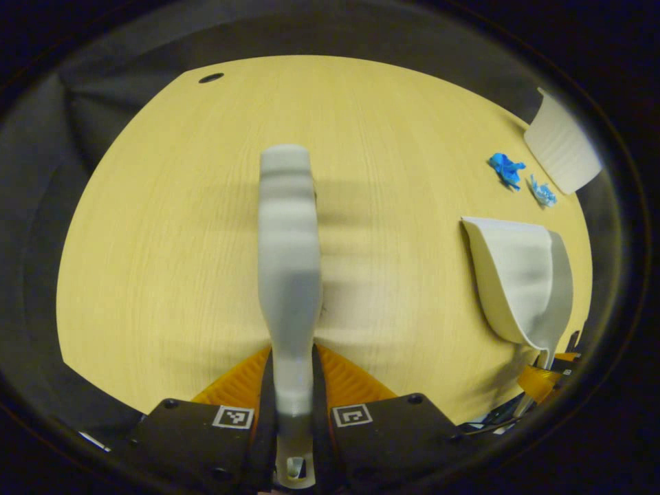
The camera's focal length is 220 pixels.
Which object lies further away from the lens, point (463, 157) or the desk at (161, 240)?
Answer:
point (463, 157)
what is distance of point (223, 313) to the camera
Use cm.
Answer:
15.8 centimetres
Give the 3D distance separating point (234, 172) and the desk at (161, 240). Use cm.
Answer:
10.9 centimetres
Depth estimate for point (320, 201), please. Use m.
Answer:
0.202 metres
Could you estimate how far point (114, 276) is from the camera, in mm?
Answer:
144 millimetres
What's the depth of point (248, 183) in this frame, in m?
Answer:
0.197 metres
